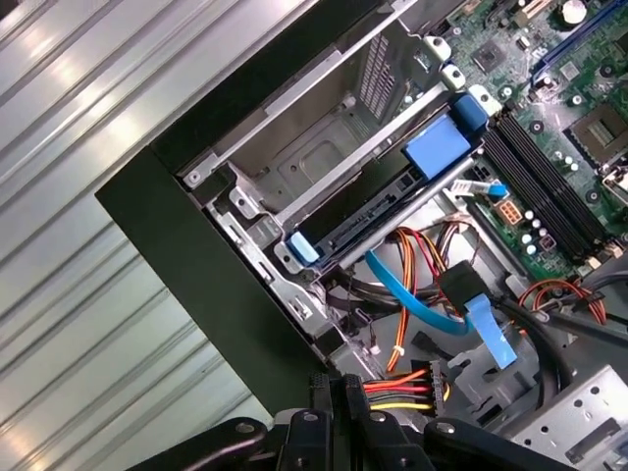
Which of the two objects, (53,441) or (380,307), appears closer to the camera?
(380,307)

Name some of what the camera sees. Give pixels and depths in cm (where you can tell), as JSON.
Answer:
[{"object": "disk", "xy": [365, 222], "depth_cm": 19.7}, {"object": "blue data cable", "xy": [417, 305]}, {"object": "metal drive cage", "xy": [324, 147], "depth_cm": 34.6}]

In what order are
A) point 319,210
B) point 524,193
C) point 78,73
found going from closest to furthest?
point 319,210
point 524,193
point 78,73

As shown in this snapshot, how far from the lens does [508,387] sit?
0.333 meters

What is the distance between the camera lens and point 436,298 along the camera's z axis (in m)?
0.284

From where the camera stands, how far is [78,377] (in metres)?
0.361

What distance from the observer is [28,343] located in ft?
1.191

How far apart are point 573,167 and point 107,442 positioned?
0.480 metres

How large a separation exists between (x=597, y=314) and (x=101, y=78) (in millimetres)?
463

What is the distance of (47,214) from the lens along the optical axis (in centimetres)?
36.2

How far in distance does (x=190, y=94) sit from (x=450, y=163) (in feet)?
0.861

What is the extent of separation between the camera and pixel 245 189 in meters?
0.202

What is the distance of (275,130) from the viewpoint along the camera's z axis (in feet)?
0.902

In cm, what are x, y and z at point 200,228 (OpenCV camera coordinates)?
(-5.2, -0.6, 17.9)

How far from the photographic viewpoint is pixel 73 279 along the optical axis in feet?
1.187

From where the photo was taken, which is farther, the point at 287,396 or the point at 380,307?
the point at 380,307

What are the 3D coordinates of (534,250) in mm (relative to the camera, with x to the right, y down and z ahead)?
(182, 8, 318)

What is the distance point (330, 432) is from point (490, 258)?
0.280 meters
